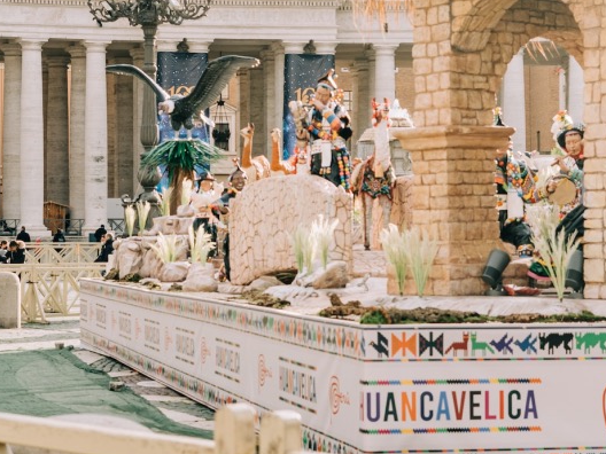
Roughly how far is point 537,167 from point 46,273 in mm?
13267

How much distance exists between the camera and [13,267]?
98.6 feet

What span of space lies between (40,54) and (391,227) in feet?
153

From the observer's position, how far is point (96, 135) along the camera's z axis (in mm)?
57536

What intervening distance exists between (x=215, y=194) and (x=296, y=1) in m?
39.1

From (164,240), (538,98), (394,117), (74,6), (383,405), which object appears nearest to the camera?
(383,405)

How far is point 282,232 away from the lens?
18.1 meters

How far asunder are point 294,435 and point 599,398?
27.3 feet

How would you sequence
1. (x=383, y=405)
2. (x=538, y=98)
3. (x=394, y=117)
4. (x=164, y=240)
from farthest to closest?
(x=538, y=98) → (x=394, y=117) → (x=164, y=240) → (x=383, y=405)

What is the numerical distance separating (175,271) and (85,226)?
3774cm

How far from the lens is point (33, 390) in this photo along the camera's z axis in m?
17.2

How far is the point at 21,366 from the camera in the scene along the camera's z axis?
2023cm

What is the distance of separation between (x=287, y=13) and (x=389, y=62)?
17.6 ft

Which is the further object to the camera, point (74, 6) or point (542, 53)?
point (74, 6)

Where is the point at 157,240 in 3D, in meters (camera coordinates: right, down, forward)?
(-2.45, 0.22, 21.84)

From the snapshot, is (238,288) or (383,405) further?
(238,288)

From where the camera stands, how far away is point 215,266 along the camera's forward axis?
776 inches

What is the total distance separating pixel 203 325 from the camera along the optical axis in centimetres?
1606

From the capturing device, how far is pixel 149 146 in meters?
26.8

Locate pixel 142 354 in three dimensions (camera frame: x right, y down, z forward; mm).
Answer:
(-2389, 1910, 19356)

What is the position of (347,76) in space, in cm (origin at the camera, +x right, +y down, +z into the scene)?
(235, -806, 6954)

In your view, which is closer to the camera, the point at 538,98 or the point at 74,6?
the point at 74,6

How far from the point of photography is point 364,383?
36.6 ft
